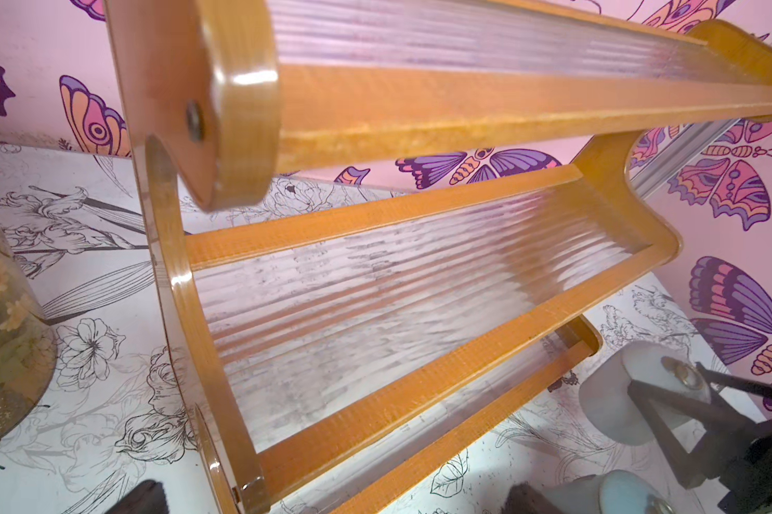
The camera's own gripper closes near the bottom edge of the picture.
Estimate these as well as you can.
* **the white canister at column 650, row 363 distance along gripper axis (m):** 0.202
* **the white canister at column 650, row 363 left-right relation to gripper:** right
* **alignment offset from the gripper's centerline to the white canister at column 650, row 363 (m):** 0.290 right, then 0.104 down
